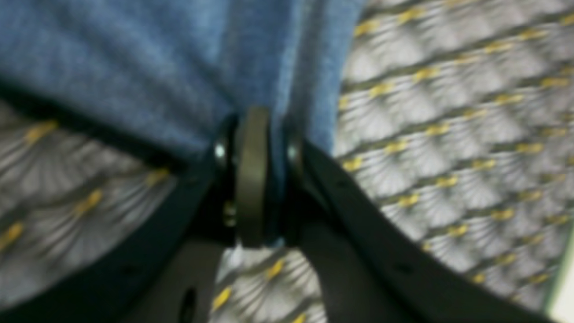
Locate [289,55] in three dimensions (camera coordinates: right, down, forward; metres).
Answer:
(0.001, -0.040, 0.119)

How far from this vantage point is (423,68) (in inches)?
6.38

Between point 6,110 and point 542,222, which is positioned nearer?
point 6,110

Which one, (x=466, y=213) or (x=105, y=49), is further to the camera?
(x=466, y=213)

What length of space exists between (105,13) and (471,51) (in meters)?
0.175

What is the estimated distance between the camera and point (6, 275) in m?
0.099

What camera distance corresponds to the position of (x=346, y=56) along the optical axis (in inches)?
5.68

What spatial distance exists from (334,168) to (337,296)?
0.034 meters

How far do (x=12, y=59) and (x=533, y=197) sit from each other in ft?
0.870

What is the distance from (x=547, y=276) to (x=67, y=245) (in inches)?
10.67

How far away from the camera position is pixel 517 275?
20.1 cm

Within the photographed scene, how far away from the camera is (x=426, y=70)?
16.3 cm

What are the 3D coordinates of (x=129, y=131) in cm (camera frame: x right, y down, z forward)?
(-5.5, -1.0, 10.7)

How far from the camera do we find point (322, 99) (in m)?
0.129

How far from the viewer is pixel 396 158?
16.0 cm

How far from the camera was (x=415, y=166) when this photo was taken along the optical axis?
0.165m

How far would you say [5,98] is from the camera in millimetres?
97

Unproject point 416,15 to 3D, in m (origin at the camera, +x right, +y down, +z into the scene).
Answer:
(0.063, -0.071, 0.158)

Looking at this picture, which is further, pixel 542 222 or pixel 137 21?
pixel 542 222

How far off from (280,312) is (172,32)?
125mm

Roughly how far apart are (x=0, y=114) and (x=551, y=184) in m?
0.284

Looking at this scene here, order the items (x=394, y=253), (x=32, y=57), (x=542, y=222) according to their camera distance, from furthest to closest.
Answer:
(x=542, y=222)
(x=32, y=57)
(x=394, y=253)

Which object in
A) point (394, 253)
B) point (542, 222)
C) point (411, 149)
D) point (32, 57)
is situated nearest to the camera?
point (394, 253)
